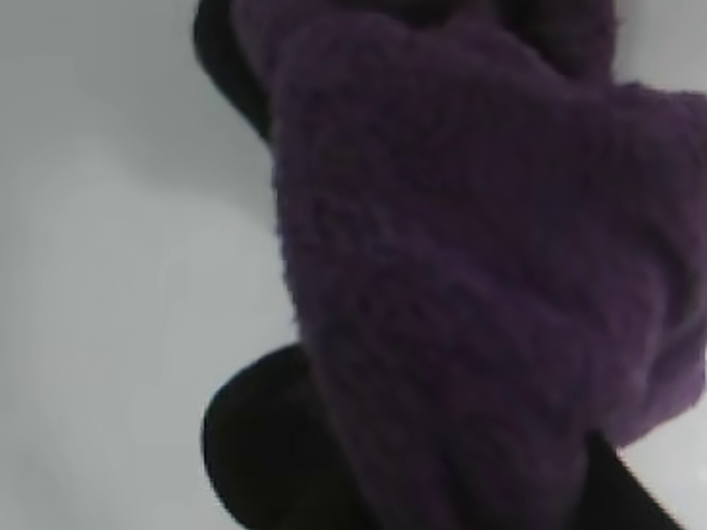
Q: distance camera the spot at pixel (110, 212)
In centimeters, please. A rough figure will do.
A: 19cm.
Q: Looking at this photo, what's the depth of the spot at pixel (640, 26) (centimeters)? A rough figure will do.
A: 15cm.
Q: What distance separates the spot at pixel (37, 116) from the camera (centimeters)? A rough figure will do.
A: 19cm.
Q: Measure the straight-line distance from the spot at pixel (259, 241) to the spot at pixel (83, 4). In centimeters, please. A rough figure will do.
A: 5cm.
